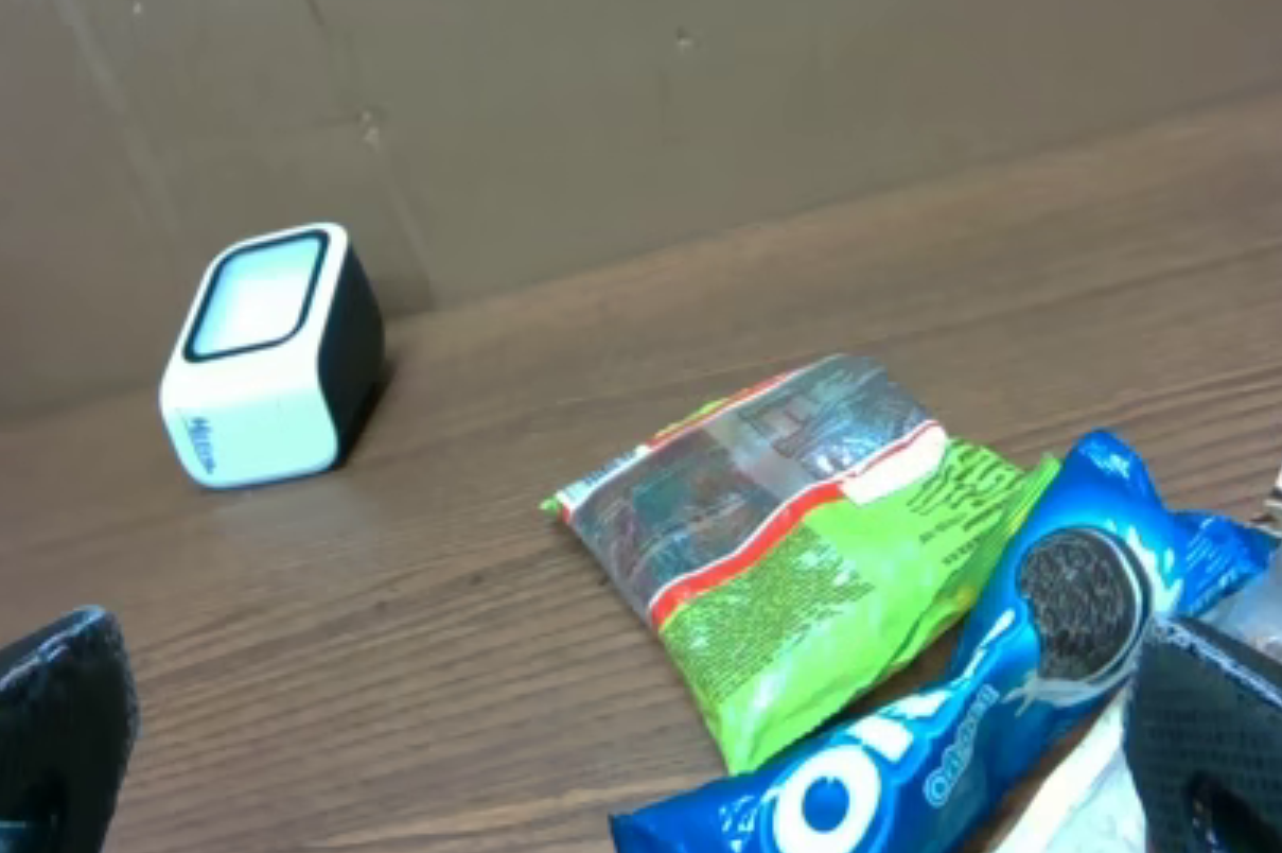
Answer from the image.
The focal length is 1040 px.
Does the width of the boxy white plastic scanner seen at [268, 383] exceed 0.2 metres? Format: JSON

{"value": false}

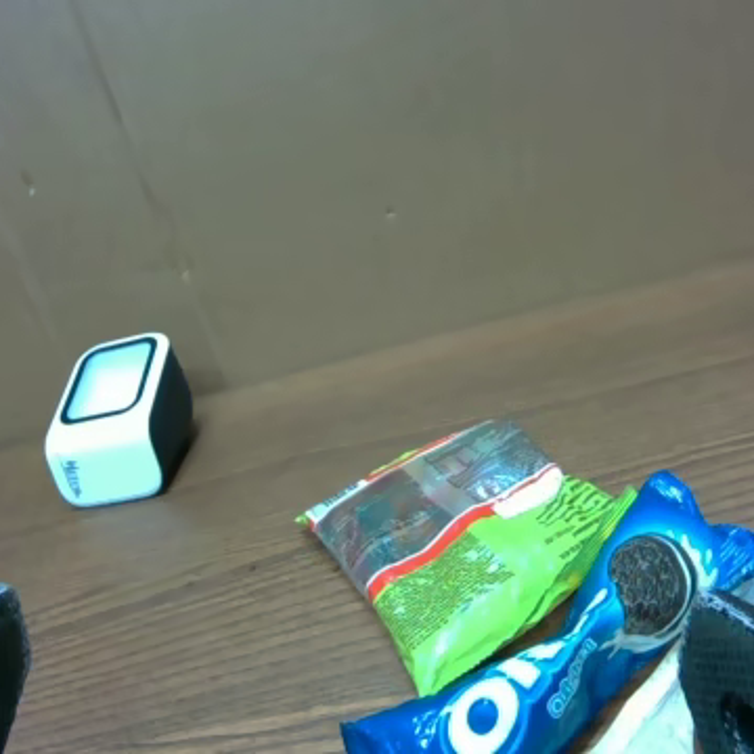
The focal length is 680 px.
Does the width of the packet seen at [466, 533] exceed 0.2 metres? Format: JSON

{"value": false}

